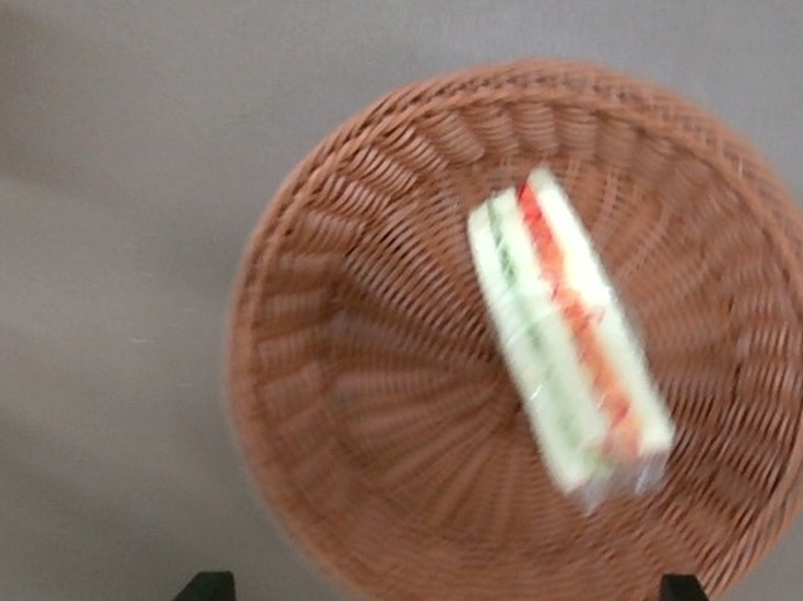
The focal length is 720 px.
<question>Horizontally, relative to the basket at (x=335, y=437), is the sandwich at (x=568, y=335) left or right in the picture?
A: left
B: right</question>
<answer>B</answer>
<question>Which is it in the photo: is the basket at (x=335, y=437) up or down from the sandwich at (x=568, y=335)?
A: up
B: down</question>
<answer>B</answer>
